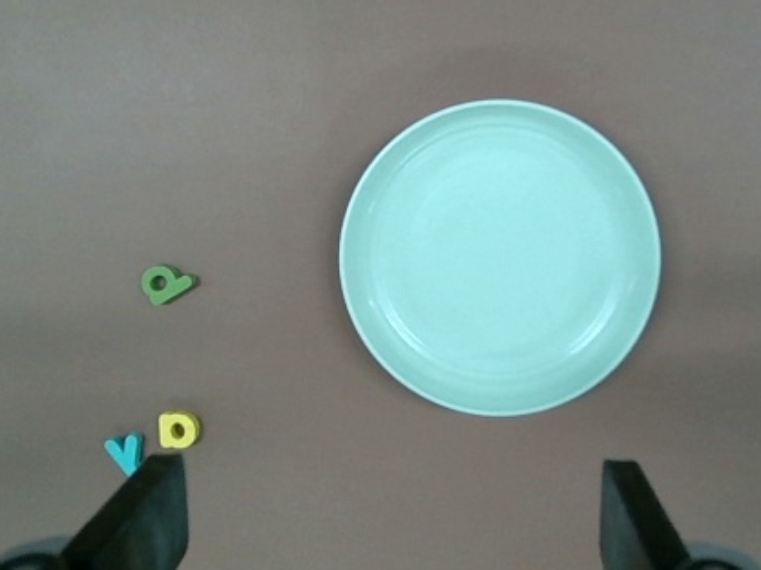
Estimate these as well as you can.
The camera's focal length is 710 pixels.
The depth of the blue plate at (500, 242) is 0.45m.
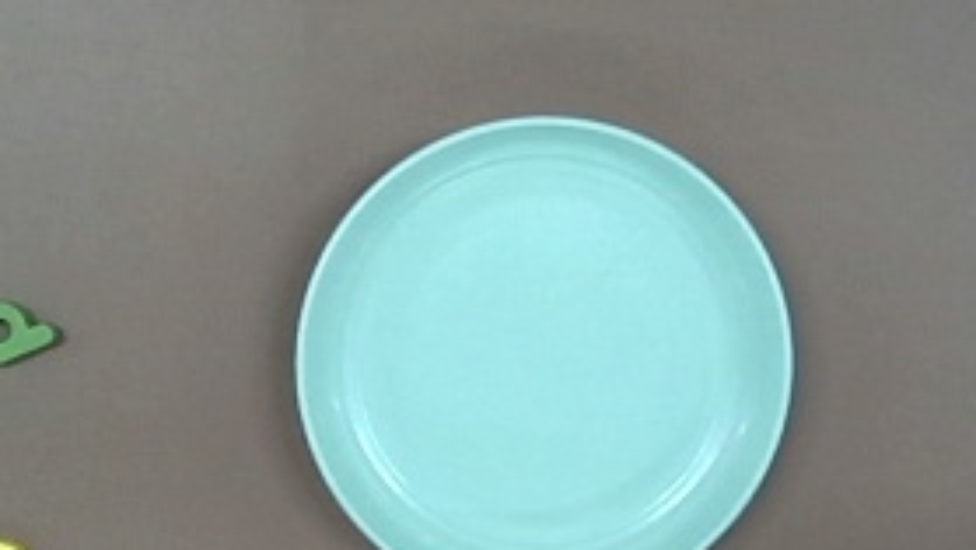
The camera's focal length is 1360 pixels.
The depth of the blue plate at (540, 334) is 0.56m.
